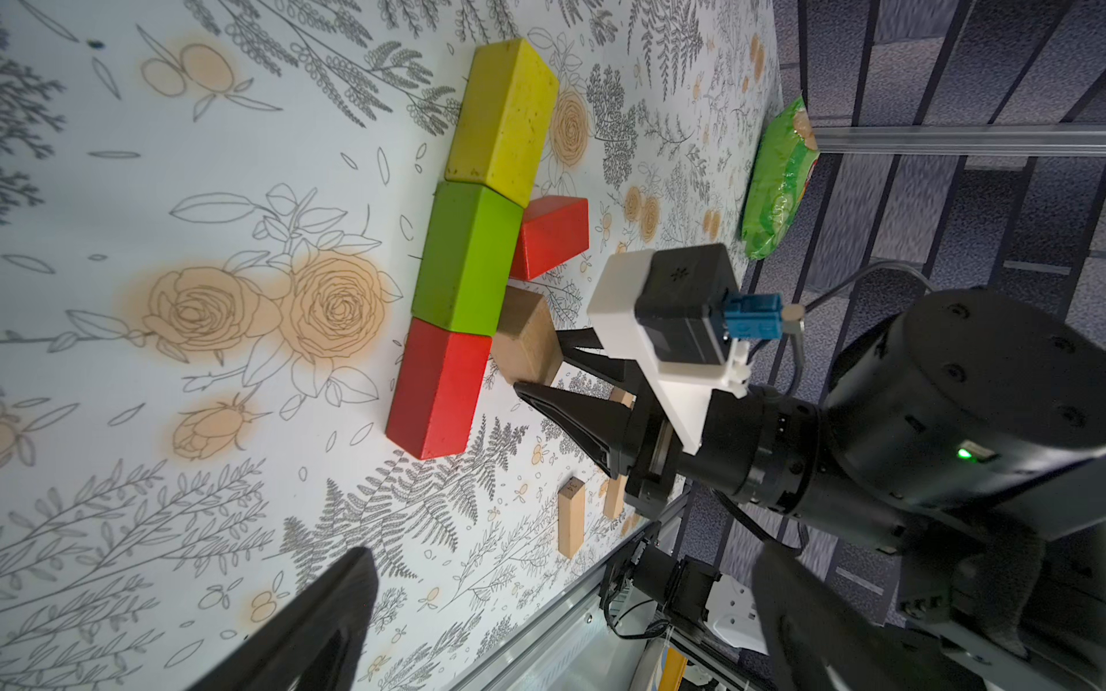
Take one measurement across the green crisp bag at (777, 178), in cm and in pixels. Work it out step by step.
Real size ≈ 7.8 cm
Opposite edges: (753, 169), (804, 188)
Apparent size = √((804 - 753)² + (188 - 169)²) = 54 px
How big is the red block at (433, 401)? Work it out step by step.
Real size ≈ 5.6 cm
Opposite edges: (420, 459), (451, 332)
Apparent size = √((451 - 420)² + (459 - 332)²) = 131 px
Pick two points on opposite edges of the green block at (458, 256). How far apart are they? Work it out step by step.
Real size ≈ 4.0 cm
Opposite edges: (424, 249), (509, 267)
Apparent size = √((509 - 424)² + (267 - 249)²) = 87 px
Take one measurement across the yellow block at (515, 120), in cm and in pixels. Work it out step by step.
Real size ≈ 4.0 cm
Opposite edges: (461, 106), (547, 129)
Apparent size = √((547 - 461)² + (129 - 106)²) = 89 px
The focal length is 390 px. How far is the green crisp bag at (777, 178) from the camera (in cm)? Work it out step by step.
Depth = focal length × real size / apparent size = 390 × 7.8 / 54 = 56.3 cm
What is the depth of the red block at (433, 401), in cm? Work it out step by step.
Depth = focal length × real size / apparent size = 390 × 5.6 / 131 = 16.7 cm
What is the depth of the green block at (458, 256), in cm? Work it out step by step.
Depth = focal length × real size / apparent size = 390 × 4.0 / 87 = 17.9 cm
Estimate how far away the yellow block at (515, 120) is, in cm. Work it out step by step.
Depth = focal length × real size / apparent size = 390 × 4.0 / 89 = 17.5 cm
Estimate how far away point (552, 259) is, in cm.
21.7
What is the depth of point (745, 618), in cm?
52.6
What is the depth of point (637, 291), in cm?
13.6
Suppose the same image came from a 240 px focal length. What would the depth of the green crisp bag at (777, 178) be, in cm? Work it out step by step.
Depth = focal length × real size / apparent size = 240 × 7.8 / 54 = 34.7 cm
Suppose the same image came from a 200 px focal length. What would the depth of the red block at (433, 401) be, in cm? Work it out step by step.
Depth = focal length × real size / apparent size = 200 × 5.6 / 131 = 8.5 cm
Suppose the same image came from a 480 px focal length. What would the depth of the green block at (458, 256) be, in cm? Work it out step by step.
Depth = focal length × real size / apparent size = 480 × 4.0 / 87 = 22.1 cm
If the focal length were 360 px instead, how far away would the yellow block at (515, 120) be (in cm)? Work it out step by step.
Depth = focal length × real size / apparent size = 360 × 4.0 / 89 = 16.2 cm
